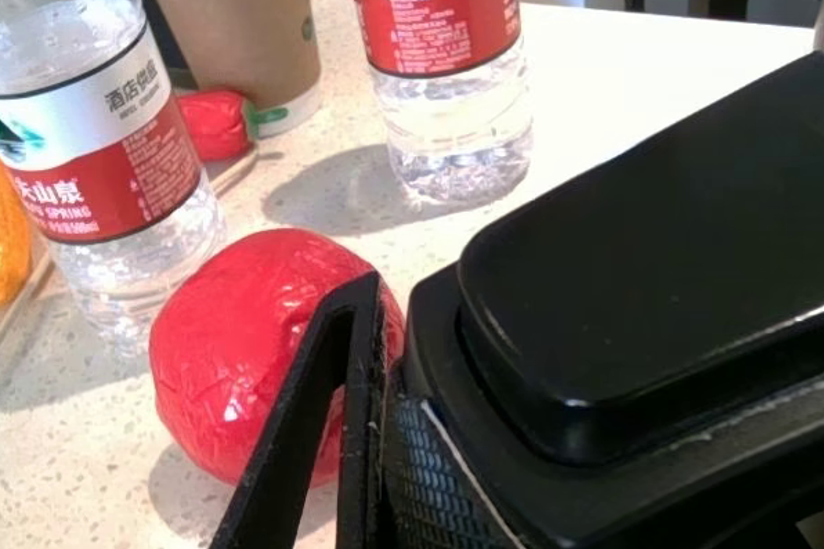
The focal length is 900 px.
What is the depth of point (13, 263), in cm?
38.5
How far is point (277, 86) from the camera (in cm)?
44.7
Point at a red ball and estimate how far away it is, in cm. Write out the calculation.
Position in the image: (232, 321)
Opposite edges: (174, 436), (304, 230)
Size in pixels = sqrt((304 - 174)^2 + (436 - 230)^2) = 244 px
Physical size: about 7.3 cm
Depth = focal length * physical size / size in pixels = 900 * 7.3 / 244 = 26.9 cm
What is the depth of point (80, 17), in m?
0.268
